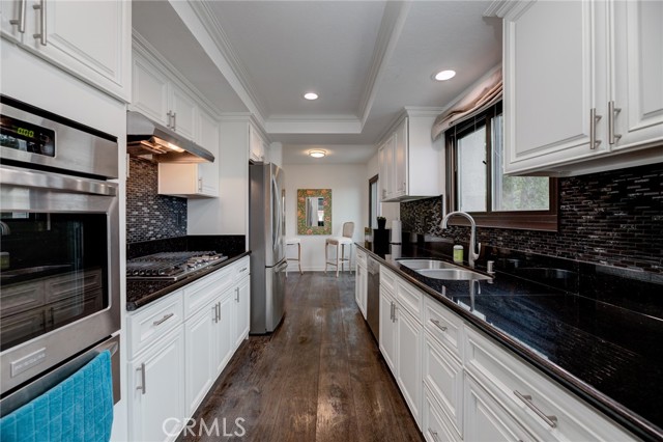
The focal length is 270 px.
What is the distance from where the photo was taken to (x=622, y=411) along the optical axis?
508mm

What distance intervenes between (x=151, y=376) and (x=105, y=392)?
1.27ft

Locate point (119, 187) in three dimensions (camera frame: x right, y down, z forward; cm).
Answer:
(-83, -13, 108)

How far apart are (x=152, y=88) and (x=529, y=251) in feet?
8.67

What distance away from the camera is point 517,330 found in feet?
2.81

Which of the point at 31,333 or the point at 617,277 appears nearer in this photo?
the point at 31,333

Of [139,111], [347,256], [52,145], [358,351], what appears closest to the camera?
[52,145]

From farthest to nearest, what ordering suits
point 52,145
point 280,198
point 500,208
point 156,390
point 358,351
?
point 280,198 → point 358,351 → point 500,208 → point 156,390 → point 52,145

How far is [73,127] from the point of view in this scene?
899mm

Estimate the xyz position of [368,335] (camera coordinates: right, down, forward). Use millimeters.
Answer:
(393, 1222, 2916)

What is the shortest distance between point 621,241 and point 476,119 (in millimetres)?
1509

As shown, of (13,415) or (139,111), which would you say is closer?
(13,415)

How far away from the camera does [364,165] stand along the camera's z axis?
6.51 metres

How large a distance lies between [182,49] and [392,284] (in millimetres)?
2154

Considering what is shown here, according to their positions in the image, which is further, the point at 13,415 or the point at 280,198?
the point at 280,198

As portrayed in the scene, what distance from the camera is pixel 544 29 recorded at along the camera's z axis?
1107 mm

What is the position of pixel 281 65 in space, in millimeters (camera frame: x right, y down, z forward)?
(-435, -1341, 2365)

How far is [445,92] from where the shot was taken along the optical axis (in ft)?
7.84

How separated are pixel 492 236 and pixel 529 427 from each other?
59.6 inches

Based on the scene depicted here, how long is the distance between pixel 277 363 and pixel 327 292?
2.30m

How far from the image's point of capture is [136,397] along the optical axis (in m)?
1.18

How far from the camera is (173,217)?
260 cm

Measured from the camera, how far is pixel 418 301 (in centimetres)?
157
